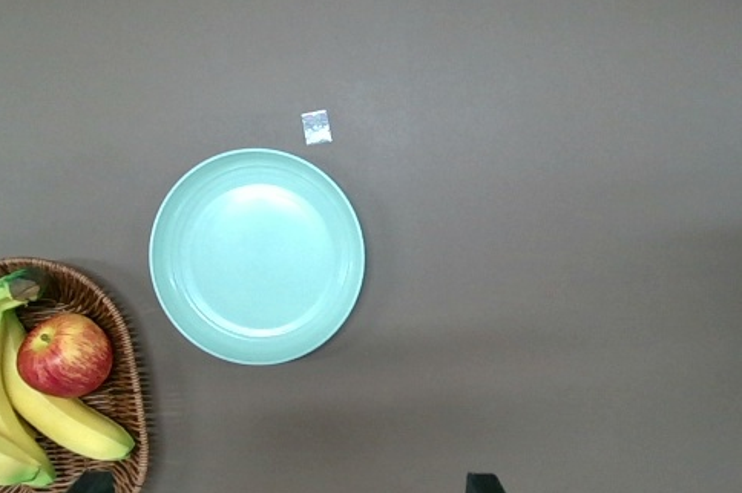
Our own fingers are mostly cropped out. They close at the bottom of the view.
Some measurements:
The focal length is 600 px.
Q1. In the gripper's frame of reference, is the plate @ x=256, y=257 up or down from the jaws' axis, and how much? Measure in inches. Answer in JSON. Use signs: + is down.
A1. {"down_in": -1.2}

Q2. Would the gripper have to move left or right to meet the plate? Answer in JSON.
A2. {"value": "left"}

Q3. After going 10 inches forward, am I still short of the plate? Answer in JSON.
A3. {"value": true}

